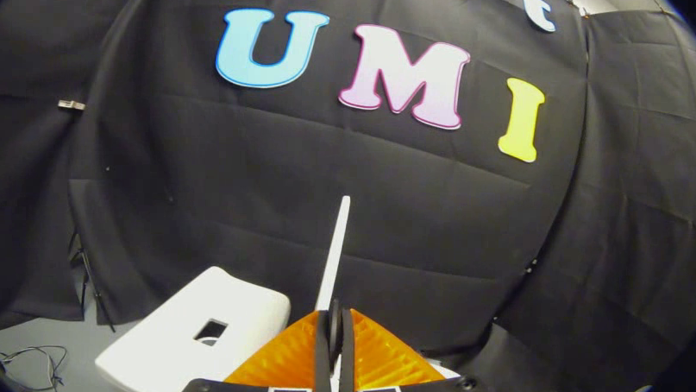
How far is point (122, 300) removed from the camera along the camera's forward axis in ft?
2.993

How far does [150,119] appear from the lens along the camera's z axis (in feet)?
2.513

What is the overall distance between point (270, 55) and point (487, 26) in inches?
30.02

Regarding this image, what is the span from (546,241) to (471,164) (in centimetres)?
51.9

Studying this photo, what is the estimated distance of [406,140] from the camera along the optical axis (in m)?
0.788

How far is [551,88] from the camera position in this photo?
30.24 inches

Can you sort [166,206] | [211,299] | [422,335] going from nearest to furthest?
[211,299], [166,206], [422,335]

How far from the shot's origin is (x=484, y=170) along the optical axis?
0.807 metres

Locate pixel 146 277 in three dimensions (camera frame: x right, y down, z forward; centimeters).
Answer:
(-81.4, 38.0, 88.9)

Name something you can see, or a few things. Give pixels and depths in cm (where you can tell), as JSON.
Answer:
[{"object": "slim dark stand", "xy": [88, 276]}, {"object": "toilet lid", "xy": [335, 250]}, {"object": "black cloth wall", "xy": [311, 159], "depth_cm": 79.3}, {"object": "grey floor", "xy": [37, 341]}, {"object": "white toilet tank", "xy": [182, 350]}]

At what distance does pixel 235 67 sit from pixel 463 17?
798 mm

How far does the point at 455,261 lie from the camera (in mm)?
855

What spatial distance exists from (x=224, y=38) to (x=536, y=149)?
112.3 cm

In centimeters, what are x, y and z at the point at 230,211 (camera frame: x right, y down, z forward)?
(-36.2, 5.6, 82.0)

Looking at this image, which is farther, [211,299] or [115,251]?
[115,251]

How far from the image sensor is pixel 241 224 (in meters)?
0.826

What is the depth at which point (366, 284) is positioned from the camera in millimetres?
854

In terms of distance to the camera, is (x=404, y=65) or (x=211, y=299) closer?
(x=211, y=299)
